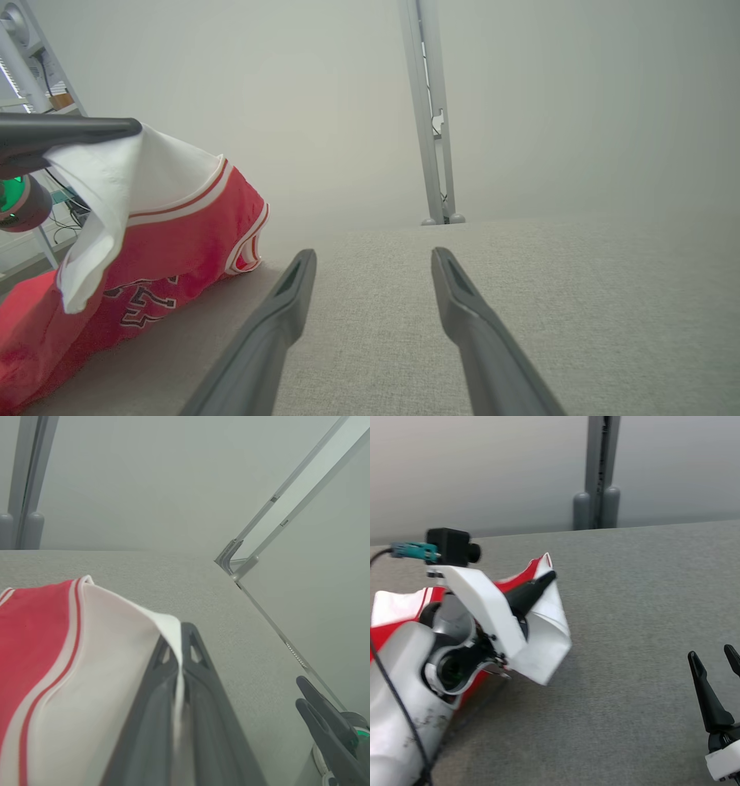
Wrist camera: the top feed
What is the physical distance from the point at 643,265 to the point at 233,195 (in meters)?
0.401

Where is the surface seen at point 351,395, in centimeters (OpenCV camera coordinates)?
(-1.4, 12.2, 20.9)

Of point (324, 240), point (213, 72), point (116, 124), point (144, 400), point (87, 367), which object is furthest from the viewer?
point (213, 72)

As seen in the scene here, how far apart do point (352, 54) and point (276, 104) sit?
21.9 cm

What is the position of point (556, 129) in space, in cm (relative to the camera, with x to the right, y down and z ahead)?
(38.6, -20.9, 58.0)

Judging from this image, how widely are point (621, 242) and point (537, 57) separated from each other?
417 mm

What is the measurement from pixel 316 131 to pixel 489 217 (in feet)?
1.568

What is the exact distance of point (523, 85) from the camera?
1.841 feet

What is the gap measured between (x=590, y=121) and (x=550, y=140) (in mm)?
78

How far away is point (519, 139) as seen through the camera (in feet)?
1.995

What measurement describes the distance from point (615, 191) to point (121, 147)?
810 mm

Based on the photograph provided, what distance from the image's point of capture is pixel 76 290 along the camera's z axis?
150 millimetres

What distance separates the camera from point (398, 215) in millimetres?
756

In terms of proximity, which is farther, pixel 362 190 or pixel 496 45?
pixel 362 190

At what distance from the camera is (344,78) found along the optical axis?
0.630 m

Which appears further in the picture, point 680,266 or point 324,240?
point 324,240

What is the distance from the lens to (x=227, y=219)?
280 millimetres

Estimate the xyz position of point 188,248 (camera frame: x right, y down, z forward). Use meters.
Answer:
(-0.173, 0.017, 0.268)

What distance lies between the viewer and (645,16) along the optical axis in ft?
1.512

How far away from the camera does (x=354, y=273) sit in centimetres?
34.9

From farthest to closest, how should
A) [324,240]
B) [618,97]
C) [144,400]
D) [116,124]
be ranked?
[618,97], [324,240], [144,400], [116,124]

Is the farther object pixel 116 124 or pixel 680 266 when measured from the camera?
pixel 680 266

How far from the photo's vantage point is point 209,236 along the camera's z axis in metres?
0.277
